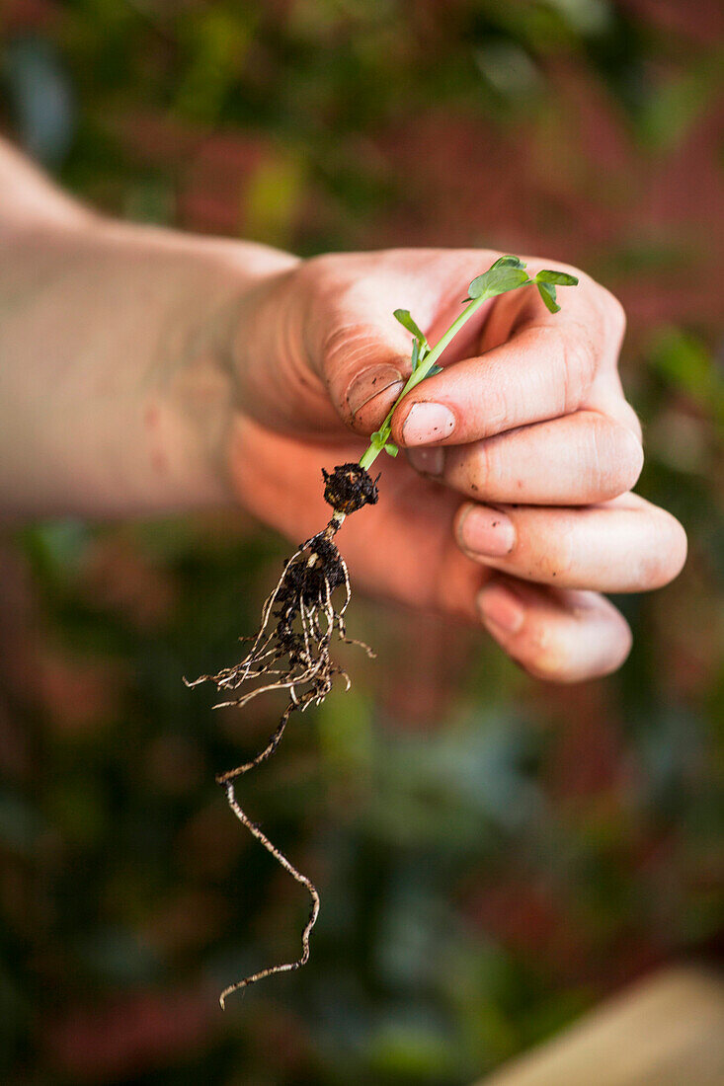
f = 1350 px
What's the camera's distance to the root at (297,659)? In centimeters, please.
27.3 centimeters

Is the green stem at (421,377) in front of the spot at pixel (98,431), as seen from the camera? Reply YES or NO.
YES

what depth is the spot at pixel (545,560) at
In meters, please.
0.265 meters

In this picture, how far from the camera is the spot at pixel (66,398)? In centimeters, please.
35.2 centimeters

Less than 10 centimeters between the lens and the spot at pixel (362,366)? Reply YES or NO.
NO

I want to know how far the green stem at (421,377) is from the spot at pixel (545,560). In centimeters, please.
4.8 centimeters

